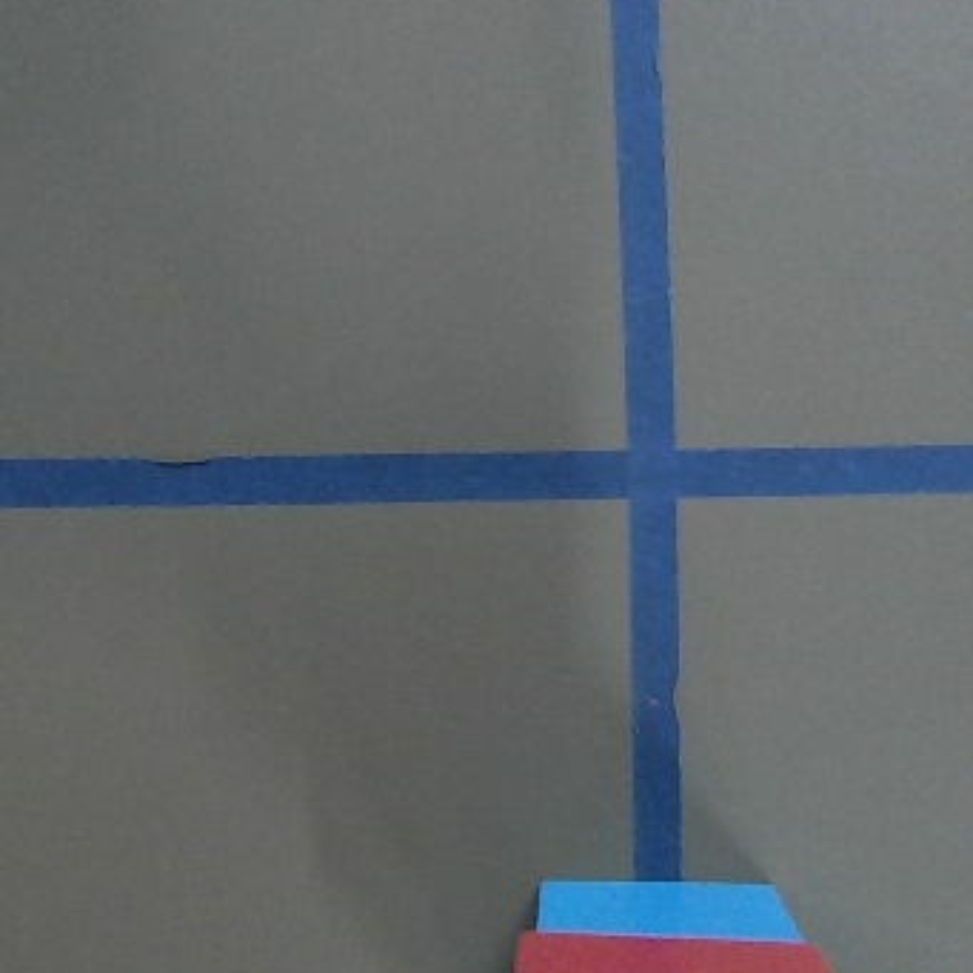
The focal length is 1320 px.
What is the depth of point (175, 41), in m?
0.270
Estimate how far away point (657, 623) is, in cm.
27.5
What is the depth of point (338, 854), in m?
0.273
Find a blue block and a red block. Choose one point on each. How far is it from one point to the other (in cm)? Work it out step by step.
Blue block: pixel (717, 911), depth ≈ 25.8 cm
Red block: pixel (560, 963), depth ≈ 21.8 cm
Gap across the image ≈ 2.8 cm
Depth gap = 25.8 − 21.8 = 4.0 cm
Total distance = √(gap across the image² + depth gap²) = √(2.8² + 4.0²) = 4.9 cm
